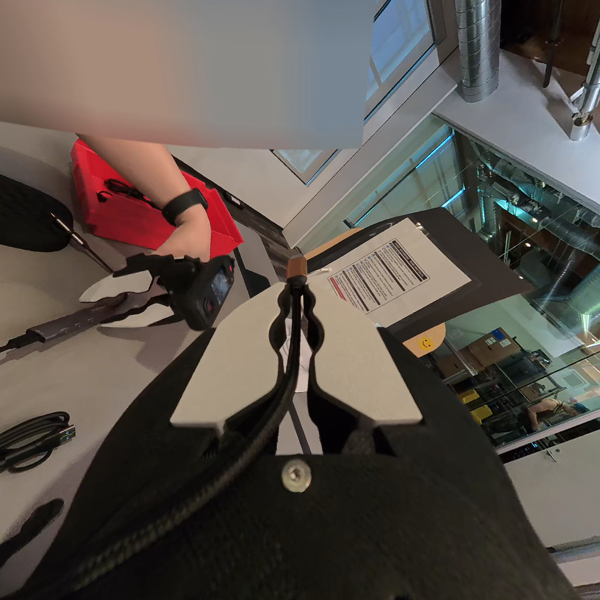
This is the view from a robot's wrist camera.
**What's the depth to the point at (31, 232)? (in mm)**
347

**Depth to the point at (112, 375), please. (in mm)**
330

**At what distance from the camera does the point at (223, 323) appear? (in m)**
0.098

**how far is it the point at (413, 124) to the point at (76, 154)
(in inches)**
140.9

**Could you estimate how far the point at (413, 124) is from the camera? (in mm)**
2992

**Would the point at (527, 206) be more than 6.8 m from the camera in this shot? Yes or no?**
No.

